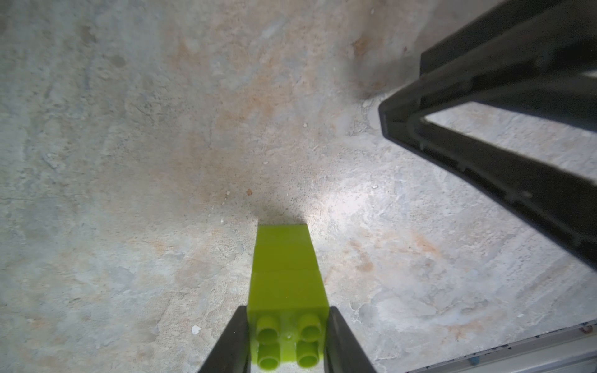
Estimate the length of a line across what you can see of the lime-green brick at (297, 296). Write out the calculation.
True size ≈ 3.1 cm
Opposite edges: (248, 298), (326, 296)
Size in pixels = √((326 − 248)² + (298 − 296)²) = 78 px
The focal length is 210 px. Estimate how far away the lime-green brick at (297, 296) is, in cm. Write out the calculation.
Depth = focal length × true size / size in pixels = 210 × 3.1 / 78 = 8.3 cm
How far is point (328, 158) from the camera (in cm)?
11.1
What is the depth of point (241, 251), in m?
0.131
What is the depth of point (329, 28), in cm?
8.7
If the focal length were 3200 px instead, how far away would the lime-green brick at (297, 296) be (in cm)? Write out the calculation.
Depth = focal length × true size / size in pixels = 3200 × 3.1 / 78 = 127.2 cm
